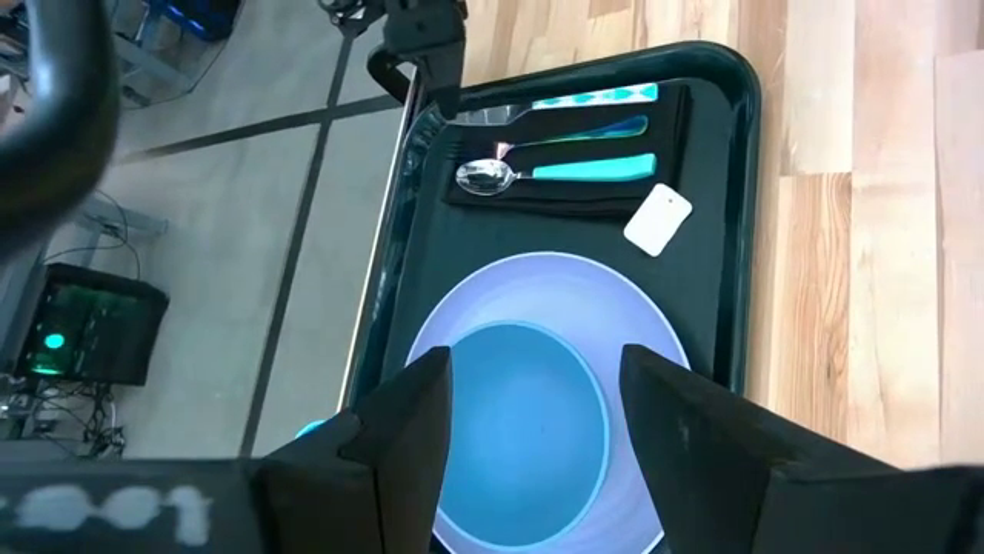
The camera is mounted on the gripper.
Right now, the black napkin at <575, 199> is 34.5 centimeters from the gripper tips.
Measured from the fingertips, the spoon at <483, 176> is 40.7 centimeters away.
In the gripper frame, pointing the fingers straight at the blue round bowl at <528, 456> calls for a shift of 1.4 centimeters to the right and 20.0 centimeters down.
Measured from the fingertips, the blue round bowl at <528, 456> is 29.5 centimeters away.
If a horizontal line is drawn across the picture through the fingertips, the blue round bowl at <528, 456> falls below it.
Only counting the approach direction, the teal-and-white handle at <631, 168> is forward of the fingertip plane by 32.3 centimeters.
